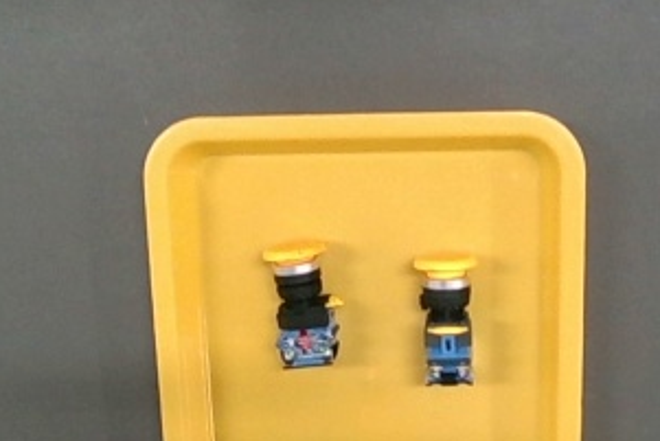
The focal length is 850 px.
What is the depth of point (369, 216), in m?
0.539
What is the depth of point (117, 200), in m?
0.553
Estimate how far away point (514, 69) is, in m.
0.516
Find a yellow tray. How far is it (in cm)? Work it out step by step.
Pixel: (180, 391)
Edges: (158, 371), (582, 371)
Span in pixels = 582 − 158 = 424 px
Physical span ≈ 26.7 cm
Depth = focal length × physical span ÷ span in pixels = 850 × 26.7 ÷ 424 = 53.5 cm
